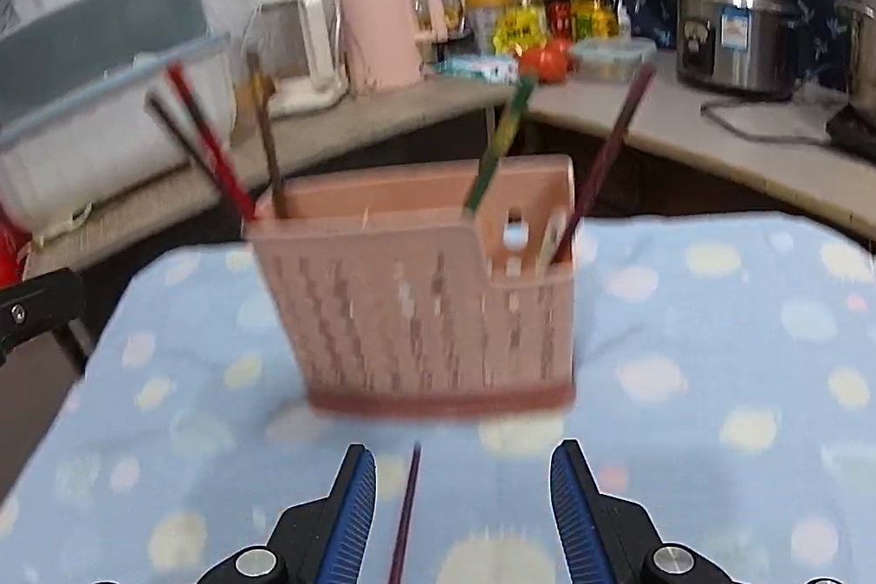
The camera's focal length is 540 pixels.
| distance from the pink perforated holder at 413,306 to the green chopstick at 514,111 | 13 centimeters |
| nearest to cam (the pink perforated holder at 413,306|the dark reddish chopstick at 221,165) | The dark reddish chopstick |
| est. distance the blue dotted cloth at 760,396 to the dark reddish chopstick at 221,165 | 35 centimeters |
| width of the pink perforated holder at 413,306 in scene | 18 centimeters |
